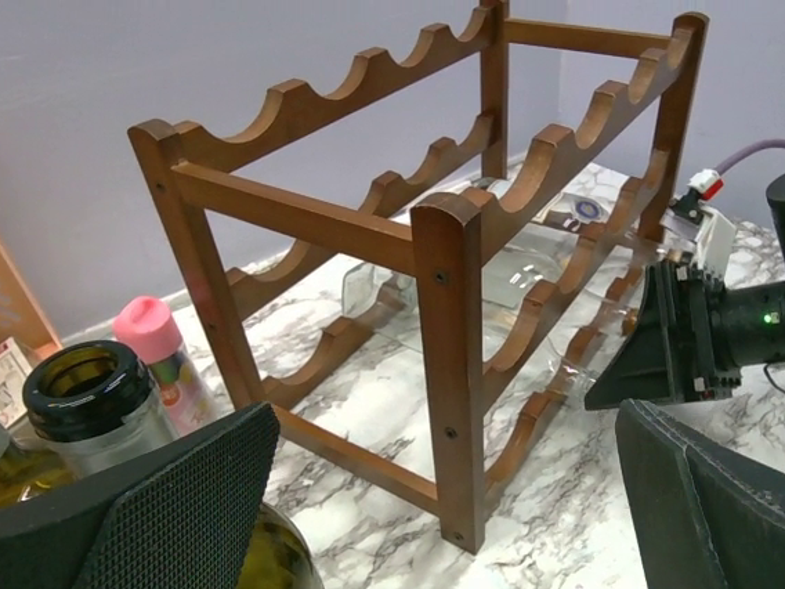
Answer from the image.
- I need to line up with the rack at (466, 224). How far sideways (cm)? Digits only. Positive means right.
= +0.5
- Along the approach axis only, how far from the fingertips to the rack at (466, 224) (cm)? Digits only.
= 12.3
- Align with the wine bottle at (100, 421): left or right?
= left
